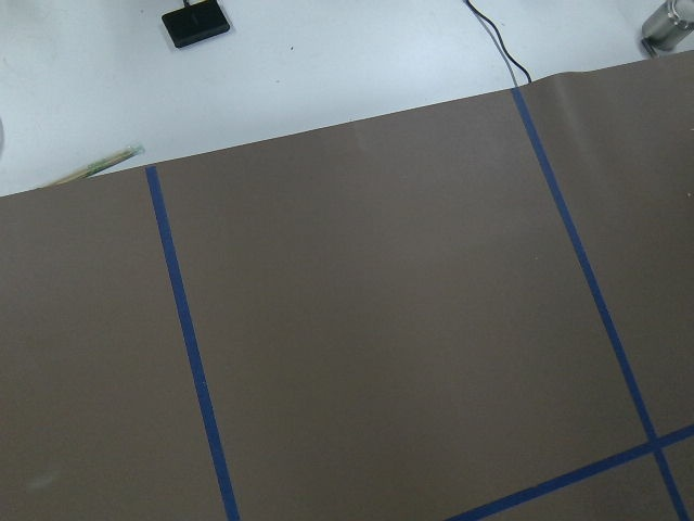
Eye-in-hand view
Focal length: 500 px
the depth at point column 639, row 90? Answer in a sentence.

In this image, the depth of point column 639, row 90 is roughly 58.9 centimetres.

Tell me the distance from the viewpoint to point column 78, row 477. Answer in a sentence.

In this image, the depth of point column 78, row 477 is roughly 42.7 centimetres.

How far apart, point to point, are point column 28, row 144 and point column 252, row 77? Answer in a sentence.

The distance from point column 28, row 144 to point column 252, row 77 is 27.6 centimetres.

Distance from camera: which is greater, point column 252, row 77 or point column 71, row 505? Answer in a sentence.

Of point column 252, row 77 and point column 71, row 505, the one sitting further away is point column 252, row 77.

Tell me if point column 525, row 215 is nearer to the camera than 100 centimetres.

Yes

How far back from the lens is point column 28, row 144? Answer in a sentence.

The estimated depth of point column 28, row 144 from the camera is 58.8 centimetres.

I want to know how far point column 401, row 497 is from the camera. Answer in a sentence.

The estimated depth of point column 401, row 497 from the camera is 45.5 centimetres.

